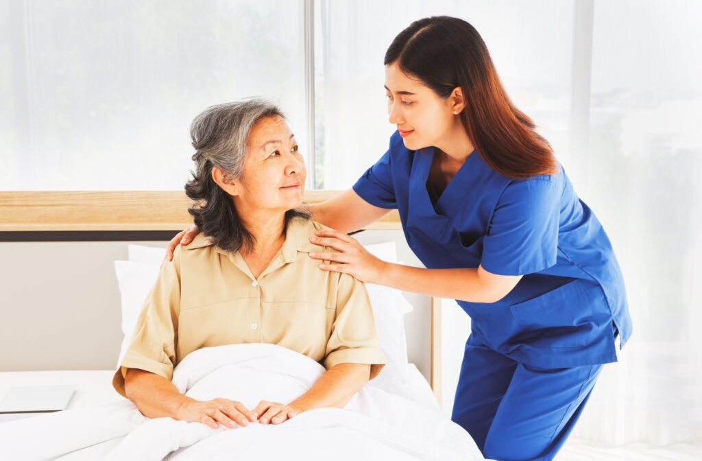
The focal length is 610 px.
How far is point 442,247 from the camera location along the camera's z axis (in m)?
1.63

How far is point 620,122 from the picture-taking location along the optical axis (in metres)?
2.57

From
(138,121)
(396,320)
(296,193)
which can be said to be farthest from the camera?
(138,121)

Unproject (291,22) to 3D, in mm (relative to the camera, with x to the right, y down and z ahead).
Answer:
(-239, -837, 2451)

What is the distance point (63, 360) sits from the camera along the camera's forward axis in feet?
7.45

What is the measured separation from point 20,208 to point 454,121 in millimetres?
1739

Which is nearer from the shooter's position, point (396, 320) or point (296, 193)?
point (296, 193)

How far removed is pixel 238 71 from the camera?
2.45 m

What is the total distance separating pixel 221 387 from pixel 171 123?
54.4 inches

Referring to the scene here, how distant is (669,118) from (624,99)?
0.21 meters

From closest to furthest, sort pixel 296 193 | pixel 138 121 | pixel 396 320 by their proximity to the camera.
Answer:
pixel 296 193, pixel 396 320, pixel 138 121

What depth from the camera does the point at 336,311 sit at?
1.57 m

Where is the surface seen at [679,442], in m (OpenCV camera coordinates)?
(1.46, 0.94, 2.71)

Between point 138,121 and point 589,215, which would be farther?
point 138,121

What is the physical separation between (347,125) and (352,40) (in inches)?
13.3

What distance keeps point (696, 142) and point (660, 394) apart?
1.11 m

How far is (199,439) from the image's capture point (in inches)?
49.1

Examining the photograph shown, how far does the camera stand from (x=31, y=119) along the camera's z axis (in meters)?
2.39

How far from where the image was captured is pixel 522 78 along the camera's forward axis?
2547 millimetres

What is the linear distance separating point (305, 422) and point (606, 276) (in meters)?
0.88

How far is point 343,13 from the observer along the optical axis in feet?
7.97

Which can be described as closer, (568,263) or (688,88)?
(568,263)

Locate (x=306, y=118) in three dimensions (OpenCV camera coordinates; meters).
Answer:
(-0.18, -0.46, 2.51)
